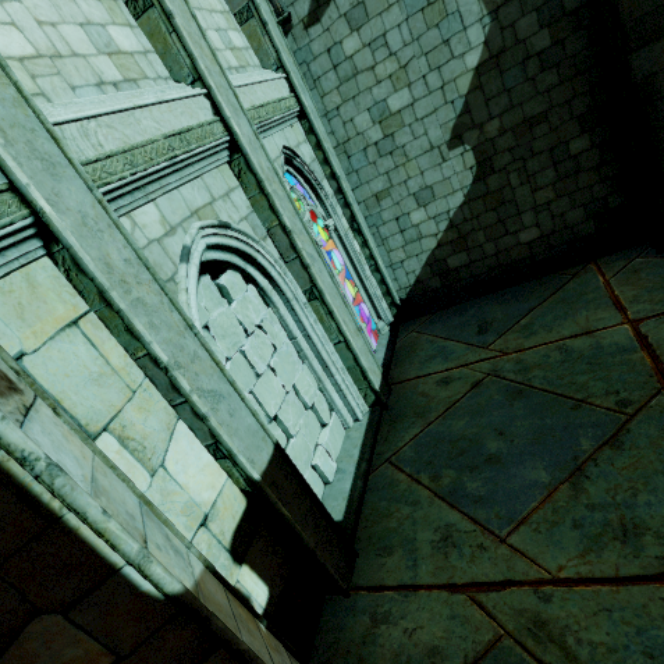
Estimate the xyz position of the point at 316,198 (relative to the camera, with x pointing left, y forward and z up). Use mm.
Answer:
(312, 9070, 2572)

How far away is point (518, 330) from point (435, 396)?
1.95m

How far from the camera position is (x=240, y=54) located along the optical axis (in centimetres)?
792

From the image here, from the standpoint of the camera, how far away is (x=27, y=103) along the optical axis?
132 inches

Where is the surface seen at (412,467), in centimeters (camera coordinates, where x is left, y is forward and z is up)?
(-116, 626, -197)

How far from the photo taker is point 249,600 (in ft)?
13.2

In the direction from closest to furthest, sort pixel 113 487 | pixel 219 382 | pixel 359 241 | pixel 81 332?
pixel 113 487
pixel 81 332
pixel 219 382
pixel 359 241

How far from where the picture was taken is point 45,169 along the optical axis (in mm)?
3294

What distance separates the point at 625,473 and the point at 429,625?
2.63 meters

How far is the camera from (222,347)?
547 cm

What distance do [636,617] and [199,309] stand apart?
5183 mm

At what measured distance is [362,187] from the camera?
9.59 m

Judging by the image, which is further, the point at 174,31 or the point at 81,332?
the point at 174,31

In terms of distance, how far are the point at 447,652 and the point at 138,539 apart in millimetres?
3206

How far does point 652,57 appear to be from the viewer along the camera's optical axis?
699 cm

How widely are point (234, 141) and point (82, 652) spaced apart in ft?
18.7

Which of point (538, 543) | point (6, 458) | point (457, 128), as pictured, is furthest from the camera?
point (457, 128)

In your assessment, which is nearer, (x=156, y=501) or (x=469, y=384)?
(x=156, y=501)

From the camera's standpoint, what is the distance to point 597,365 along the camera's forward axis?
6.32 m

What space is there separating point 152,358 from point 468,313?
7091mm

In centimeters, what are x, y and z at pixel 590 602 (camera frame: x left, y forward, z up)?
(-230, 381, -242)

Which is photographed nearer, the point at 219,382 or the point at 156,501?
the point at 156,501

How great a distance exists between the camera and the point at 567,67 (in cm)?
790
